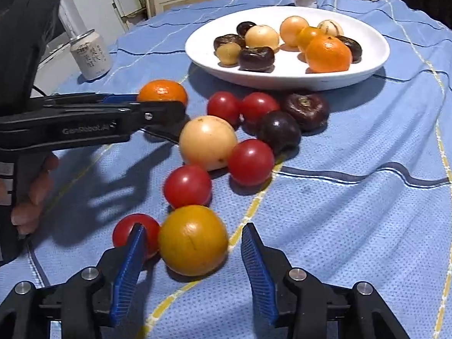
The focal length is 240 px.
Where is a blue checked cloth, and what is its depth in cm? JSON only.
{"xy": [389, 199], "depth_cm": 10.8}
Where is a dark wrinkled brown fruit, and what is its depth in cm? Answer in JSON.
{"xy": [310, 110], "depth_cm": 16.2}
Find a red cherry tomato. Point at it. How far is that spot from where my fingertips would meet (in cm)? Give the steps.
Where the fingertips would meet: pixel (197, 234), depth ≈ 12.9 cm
Red cherry tomato: pixel (252, 159), depth ≈ 14.0 cm
Forward = object depth − fingertip depth = 14.0 − 12.9 = 1.1 cm
Right of the fingertips ≈ 3.3 cm
Down from the fingertips ≈ -4.2 cm
Total distance = √(forward² + right² + down²) = √(1.1² + 3.3² + (-4.2)²) = 5.5 cm
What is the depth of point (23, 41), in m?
0.092
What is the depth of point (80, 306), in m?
0.057
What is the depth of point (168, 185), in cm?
14.6
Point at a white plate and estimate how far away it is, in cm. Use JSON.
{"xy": [286, 77], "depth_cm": 16.9}
